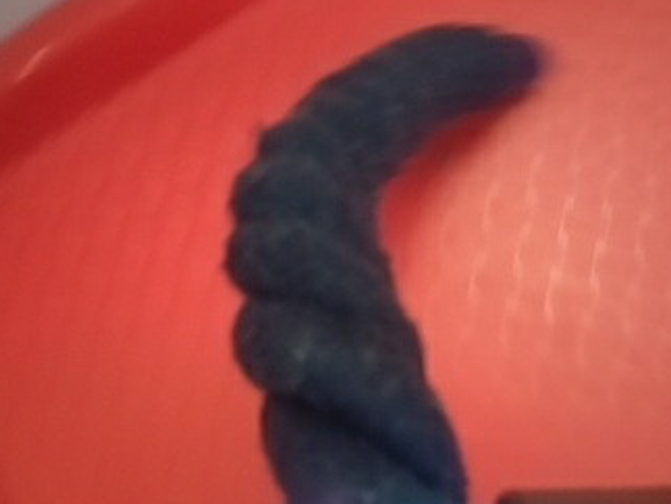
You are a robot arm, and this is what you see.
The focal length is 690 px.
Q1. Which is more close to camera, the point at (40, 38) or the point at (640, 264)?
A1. The point at (640, 264)

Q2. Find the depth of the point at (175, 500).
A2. About 155 mm

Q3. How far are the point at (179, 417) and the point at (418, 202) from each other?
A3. About 74 mm

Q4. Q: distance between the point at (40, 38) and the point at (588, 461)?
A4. About 161 mm

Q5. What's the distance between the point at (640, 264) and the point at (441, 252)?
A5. About 44 mm

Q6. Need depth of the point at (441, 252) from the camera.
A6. About 153 mm

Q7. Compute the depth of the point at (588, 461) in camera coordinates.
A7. About 141 mm

